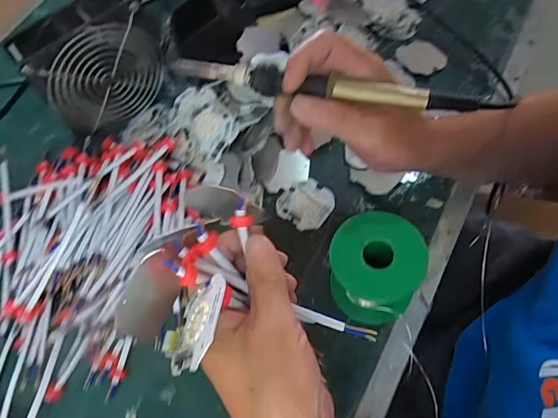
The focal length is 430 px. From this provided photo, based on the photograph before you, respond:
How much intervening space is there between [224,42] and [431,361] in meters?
0.397

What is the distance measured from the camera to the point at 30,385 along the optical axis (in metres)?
0.342

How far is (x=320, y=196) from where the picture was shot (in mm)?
410

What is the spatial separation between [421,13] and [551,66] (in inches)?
7.32

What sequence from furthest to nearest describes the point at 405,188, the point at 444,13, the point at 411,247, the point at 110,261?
the point at 444,13, the point at 405,188, the point at 110,261, the point at 411,247

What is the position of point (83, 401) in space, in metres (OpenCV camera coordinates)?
(-0.156, 0.154, 0.344)

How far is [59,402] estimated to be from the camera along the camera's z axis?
0.344 meters

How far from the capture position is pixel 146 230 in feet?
1.255

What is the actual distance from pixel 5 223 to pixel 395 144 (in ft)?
1.199

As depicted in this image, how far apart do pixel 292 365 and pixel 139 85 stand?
1.085 feet

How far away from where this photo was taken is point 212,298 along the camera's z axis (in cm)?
21.1

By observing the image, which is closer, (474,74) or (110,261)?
(110,261)

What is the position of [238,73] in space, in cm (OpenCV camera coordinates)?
(-2.7, -9.1, 28.8)

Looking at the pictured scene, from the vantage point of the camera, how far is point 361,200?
1.321 feet

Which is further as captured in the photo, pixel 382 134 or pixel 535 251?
pixel 535 251

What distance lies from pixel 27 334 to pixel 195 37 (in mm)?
310

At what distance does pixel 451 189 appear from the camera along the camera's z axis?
1.330ft

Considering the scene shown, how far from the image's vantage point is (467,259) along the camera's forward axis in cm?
49.3

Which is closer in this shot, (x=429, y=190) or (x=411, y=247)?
(x=411, y=247)

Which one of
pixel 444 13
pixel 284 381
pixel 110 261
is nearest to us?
pixel 284 381

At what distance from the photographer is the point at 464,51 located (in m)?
0.471

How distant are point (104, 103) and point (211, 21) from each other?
133mm

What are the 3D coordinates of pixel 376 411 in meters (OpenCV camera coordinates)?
(0.075, 0.157, 0.333)
